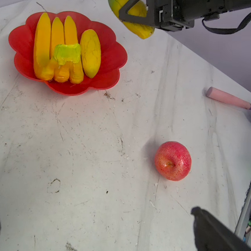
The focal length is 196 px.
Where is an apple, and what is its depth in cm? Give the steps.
Pixel: (172, 160)
Edges: (160, 174), (186, 148)
Size in the image = sqrt((186 - 160)^2 + (174 - 148)^2) = 37 px
Physical size ≈ 6.1 cm
Distance from the camera = focal length * physical size / size in the image = 196 * 6.1 / 37 = 32.3 cm
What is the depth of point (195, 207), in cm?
34.4
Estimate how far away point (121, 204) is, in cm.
32.1
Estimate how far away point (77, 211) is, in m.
0.30
